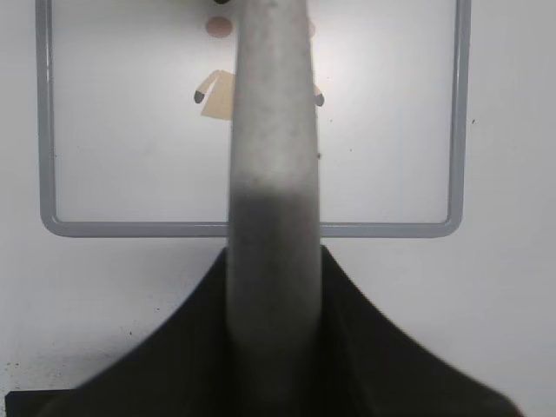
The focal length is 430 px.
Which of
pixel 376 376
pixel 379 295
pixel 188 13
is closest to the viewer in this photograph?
pixel 376 376

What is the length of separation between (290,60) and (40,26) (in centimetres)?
20.1

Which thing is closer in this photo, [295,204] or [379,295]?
[295,204]

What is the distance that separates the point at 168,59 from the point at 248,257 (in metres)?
0.174

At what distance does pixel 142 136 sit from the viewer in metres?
0.226

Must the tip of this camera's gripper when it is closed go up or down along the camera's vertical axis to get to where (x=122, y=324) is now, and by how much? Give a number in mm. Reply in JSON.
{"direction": "down", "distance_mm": 48}

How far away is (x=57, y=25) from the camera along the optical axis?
220 millimetres

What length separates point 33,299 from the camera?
0.237 m

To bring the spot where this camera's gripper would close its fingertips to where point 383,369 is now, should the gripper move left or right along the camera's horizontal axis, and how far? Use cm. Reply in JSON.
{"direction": "right", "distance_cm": 1.7}

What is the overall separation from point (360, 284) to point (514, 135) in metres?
0.116

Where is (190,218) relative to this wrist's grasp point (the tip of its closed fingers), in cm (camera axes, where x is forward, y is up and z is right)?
(10.9, 1.1, -4.7)

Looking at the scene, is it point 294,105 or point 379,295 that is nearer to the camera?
point 294,105

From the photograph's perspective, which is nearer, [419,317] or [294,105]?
[294,105]

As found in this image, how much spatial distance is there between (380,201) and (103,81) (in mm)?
159

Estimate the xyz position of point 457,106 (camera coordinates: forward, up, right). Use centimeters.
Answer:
(22.7, 4.5, 9.4)

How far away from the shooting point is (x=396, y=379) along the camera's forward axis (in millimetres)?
62

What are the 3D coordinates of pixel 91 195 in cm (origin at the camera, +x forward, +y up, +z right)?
(22.8, -0.1, -10.0)

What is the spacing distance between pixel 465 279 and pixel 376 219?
62 millimetres

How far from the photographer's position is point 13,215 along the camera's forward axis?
0.762 ft

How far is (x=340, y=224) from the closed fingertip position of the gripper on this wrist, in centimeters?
11.5

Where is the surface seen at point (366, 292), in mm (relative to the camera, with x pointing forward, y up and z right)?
(241, -56, 49)

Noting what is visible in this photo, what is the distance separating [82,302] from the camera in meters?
0.238

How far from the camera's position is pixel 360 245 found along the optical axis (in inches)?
9.39

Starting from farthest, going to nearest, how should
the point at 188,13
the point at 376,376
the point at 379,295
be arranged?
the point at 379,295 → the point at 188,13 → the point at 376,376

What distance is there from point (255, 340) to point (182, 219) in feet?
0.526

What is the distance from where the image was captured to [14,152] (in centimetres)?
22.9

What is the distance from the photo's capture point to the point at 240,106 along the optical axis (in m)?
0.077
